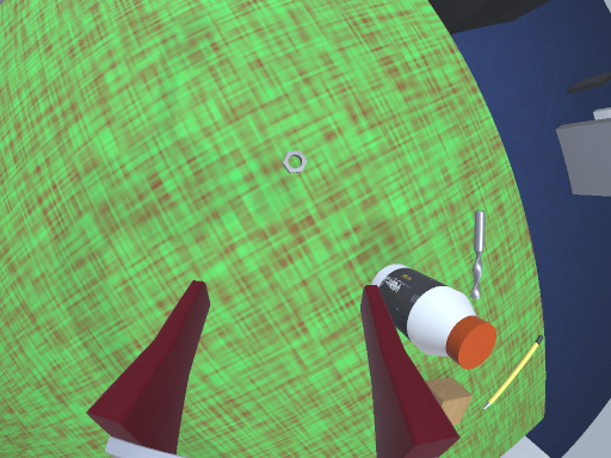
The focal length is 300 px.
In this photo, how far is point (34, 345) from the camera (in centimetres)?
20.0

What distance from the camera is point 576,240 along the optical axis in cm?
142.8

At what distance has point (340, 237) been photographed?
24.0cm

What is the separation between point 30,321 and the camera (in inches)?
7.78

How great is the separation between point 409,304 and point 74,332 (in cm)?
29.3

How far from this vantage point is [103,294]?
21.1 cm

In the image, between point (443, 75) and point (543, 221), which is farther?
point (543, 221)

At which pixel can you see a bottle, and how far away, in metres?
[434, 316], 0.162 metres

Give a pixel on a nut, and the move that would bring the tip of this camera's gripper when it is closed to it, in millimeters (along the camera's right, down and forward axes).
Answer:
[301,159], offset (7, -84, 89)

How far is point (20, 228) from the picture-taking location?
0.188 meters

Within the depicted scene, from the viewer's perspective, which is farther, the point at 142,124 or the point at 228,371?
the point at 228,371

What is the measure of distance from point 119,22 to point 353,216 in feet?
0.913

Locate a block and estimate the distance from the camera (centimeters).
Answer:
(450, 397), 24.1 centimeters

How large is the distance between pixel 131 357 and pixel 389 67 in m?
0.351

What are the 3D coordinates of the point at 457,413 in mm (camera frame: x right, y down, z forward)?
(161, 195, 242)

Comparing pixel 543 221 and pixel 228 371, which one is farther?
pixel 543 221

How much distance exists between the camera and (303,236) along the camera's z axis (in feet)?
0.769

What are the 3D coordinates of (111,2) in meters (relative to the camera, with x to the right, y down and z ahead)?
(-0.183, -0.214, 0.178)

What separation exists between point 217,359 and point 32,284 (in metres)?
0.199

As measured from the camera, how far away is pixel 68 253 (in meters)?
0.201

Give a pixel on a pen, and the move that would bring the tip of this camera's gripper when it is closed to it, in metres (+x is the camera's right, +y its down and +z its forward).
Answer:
(514, 372), offset (0.295, 0.165, 0.167)
